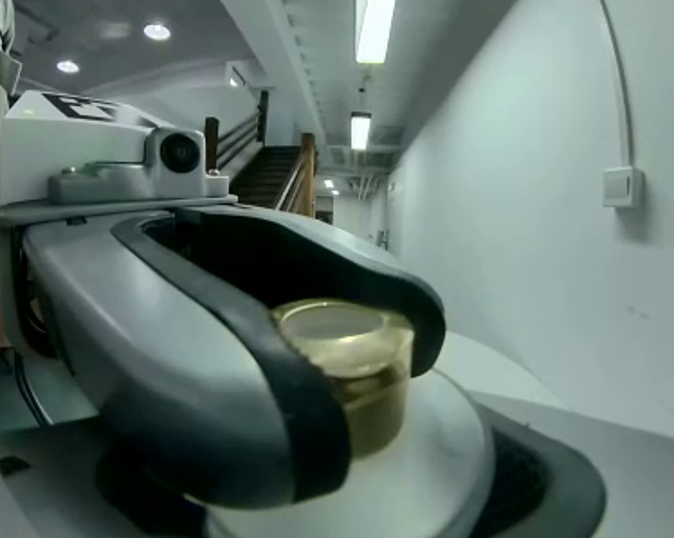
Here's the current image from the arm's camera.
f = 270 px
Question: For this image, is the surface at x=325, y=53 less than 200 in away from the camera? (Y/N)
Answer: Y

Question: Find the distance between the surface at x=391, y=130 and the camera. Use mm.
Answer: 3566

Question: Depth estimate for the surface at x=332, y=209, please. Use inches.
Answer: 210.8

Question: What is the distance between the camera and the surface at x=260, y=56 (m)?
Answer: 1.558

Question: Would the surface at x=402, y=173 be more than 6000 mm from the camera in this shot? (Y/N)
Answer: N

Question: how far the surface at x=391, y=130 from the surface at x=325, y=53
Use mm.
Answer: 1937

